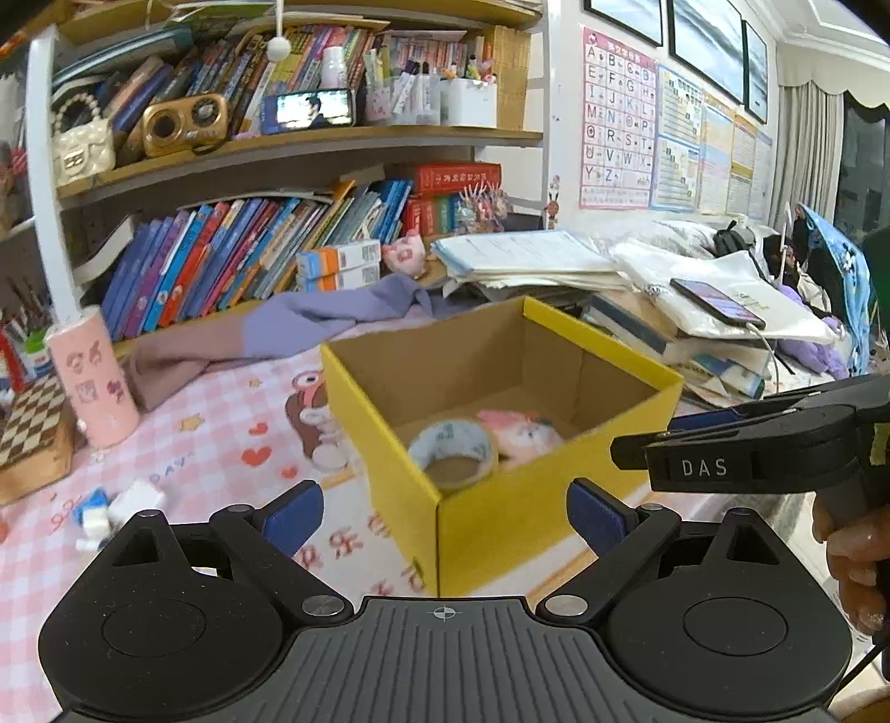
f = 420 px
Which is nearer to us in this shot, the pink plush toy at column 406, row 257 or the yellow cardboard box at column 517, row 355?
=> The yellow cardboard box.
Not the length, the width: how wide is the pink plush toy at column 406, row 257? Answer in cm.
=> 7.5 cm.
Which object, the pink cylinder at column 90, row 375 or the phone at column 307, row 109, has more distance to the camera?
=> The phone.
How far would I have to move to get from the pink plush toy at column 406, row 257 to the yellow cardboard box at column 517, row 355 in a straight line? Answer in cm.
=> 33.7 cm.
